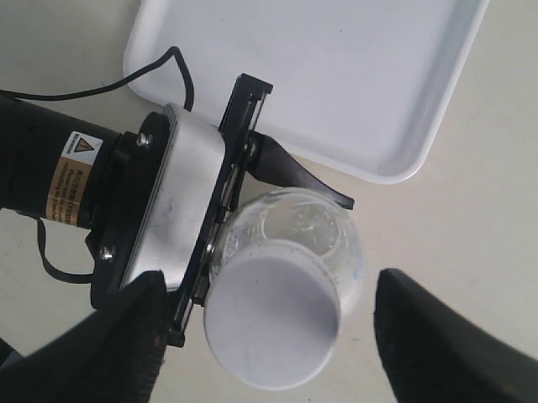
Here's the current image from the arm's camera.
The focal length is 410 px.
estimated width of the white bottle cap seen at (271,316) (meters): 0.038
